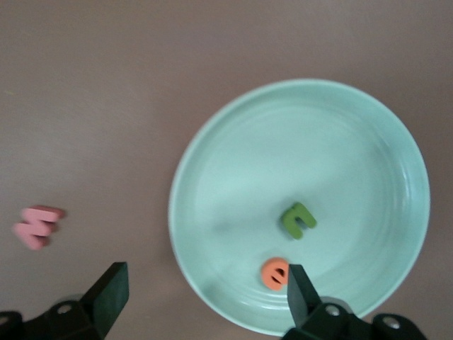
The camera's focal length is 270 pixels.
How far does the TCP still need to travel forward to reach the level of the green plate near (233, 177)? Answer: 2.3 in along the approach axis.
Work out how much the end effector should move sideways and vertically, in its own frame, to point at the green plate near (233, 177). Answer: Move the gripper 0.6 in right and 1.9 in up.
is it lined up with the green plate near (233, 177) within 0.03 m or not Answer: No
